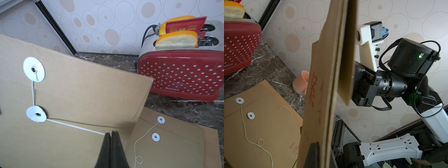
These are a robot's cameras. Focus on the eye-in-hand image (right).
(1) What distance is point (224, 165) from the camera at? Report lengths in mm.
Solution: 269 millimetres
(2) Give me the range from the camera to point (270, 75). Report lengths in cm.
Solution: 55.6 centimetres
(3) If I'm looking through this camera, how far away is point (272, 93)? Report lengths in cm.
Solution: 49.5 centimetres
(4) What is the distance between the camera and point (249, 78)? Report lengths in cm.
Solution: 45.3 centimetres
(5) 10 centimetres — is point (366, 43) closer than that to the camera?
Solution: No
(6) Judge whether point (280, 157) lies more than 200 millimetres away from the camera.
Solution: Yes
